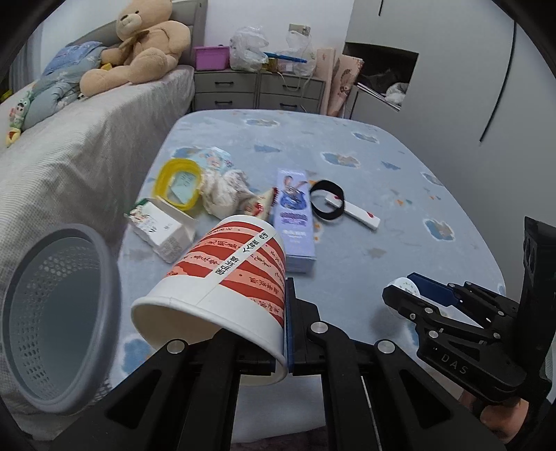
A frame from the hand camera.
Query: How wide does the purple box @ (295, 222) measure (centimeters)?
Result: 4.6 centimeters
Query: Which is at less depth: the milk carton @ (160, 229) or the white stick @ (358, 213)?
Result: The milk carton
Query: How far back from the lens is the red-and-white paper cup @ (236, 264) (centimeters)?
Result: 8.7 centimeters
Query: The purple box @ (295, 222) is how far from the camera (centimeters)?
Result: 23.4 centimeters
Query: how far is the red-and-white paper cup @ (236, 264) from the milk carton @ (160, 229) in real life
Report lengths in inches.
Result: 6.5 inches
